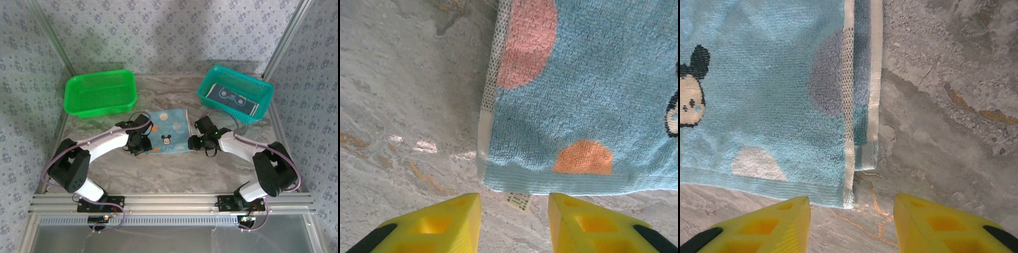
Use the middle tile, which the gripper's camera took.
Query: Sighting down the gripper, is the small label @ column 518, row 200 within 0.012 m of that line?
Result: no
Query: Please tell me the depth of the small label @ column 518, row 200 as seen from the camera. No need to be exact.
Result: 0.13 m
